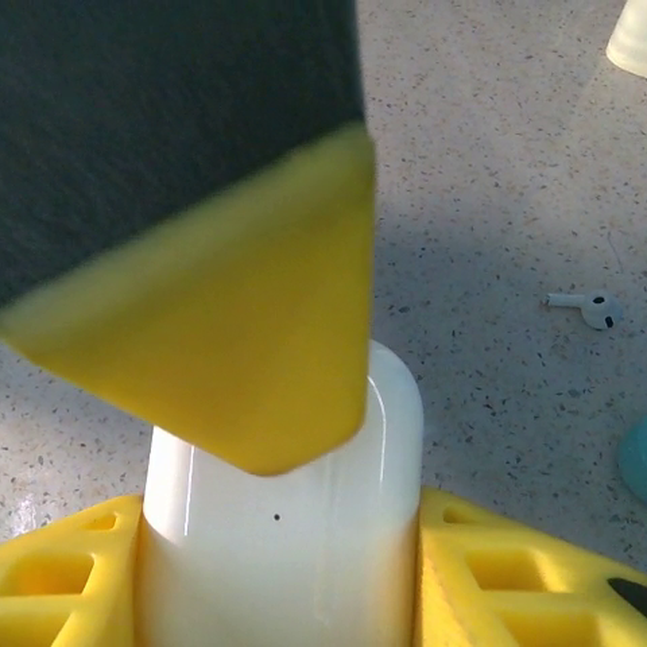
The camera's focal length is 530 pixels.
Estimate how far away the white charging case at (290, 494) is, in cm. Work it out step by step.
Actual size: about 4.2 cm
Edges: (144, 494), (419, 494)
Size in pixels = 419 - 144 = 275 px
Depth = focal length * actual size / size in pixels = 530 * 4.2 / 275 = 8.1 cm
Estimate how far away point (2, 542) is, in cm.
22.4
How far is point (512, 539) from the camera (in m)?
0.071
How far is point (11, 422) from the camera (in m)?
0.252
